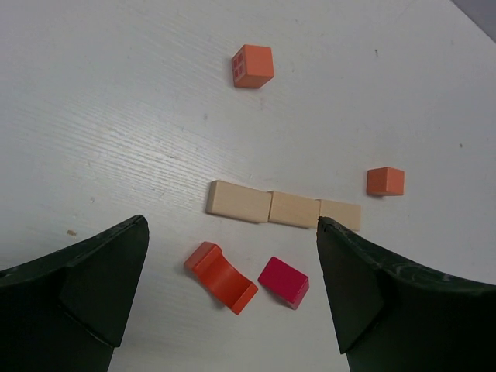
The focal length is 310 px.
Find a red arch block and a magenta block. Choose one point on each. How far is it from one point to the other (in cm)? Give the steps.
Red arch block: at (233, 290), depth ≈ 27.1 cm
Magenta block: at (280, 278), depth ≈ 29.8 cm
Gap in the image plane ≈ 4.5 cm
Depth gap = 29.8 - 27.1 = 2.7 cm
Straight-line distance = √(gap in the image plane² + depth gap²) = √(4.5² + 2.7²) = 5.2 cm
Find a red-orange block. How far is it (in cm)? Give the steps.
Position in the image: (252, 62)
Opposite edges: (253, 45), (253, 87)
Apparent span = 87 - 45 = 42 px
True span ≈ 4.0 cm
Distance = focal length × true span / apparent span = 310 × 4.0 / 42 = 29.5 cm
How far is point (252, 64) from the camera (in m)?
0.28
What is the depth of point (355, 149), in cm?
36.9
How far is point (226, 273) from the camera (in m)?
0.28
